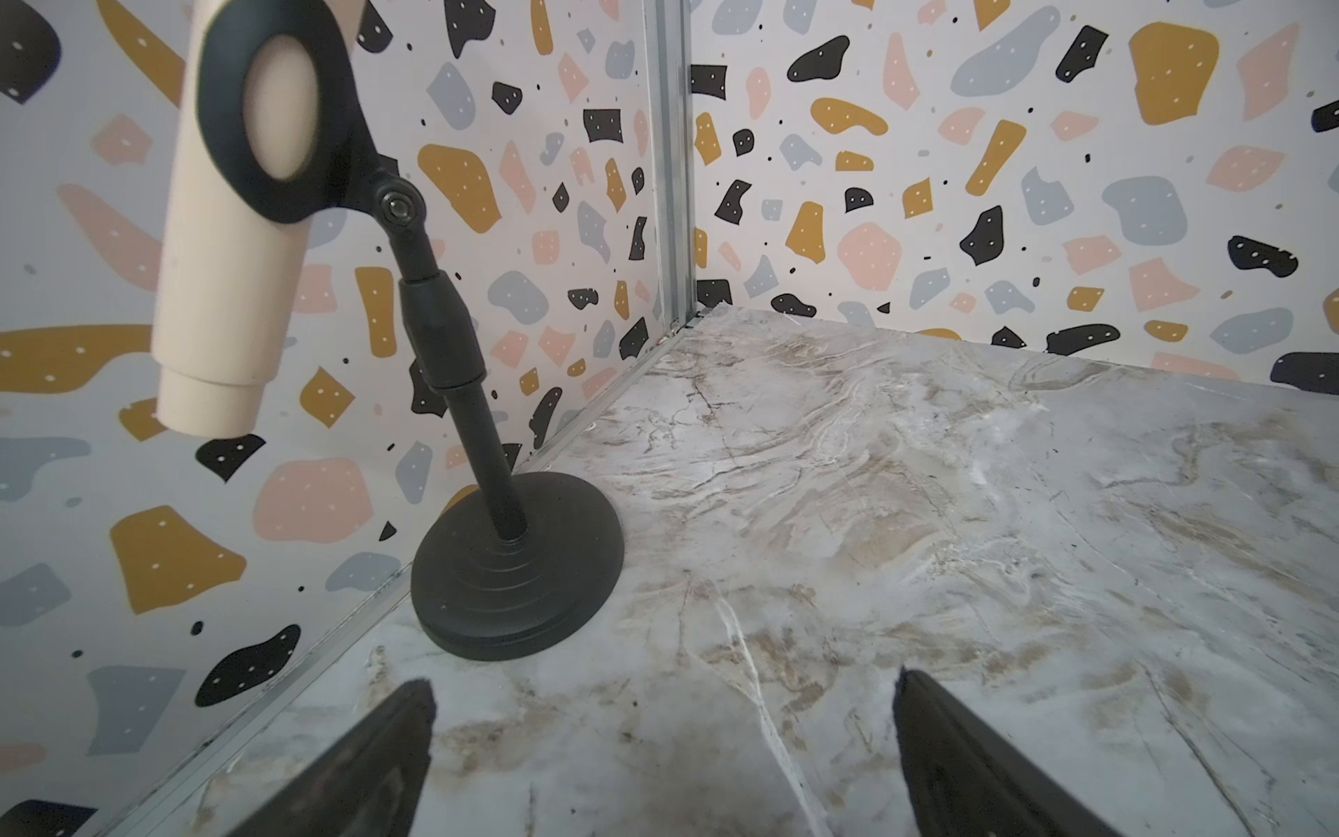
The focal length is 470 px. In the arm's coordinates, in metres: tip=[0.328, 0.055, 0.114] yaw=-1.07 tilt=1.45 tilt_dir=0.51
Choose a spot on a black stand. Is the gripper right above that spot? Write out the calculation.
Black stand: pixel (519, 572)
Spot straight below the gripper: below the image
Offset right in the image ≈ -0.078 m
Offset up in the image ≈ 0.110 m
Image right, in the arm's axes = (cos(yaw), sin(yaw)) = (cos(-1.07), sin(-1.07)) = (0.480, -0.877)
Image up, in the arm's axes = (-sin(yaw), cos(yaw)) = (0.877, 0.480)
Move = offset right × image right + offset up × image up = -0.078 × (0.480, -0.877) + 0.110 × (0.877, 0.480) = (0.059, 0.121) m
Goal = tip + move = (0.328, 0.055) + (0.059, 0.121) = (0.387, 0.176) m
Length of the move = √(0.059² + 0.121²) = 0.135 m
Lined up (within 0.02 m)? 0.135 ≥ 0.02, so no
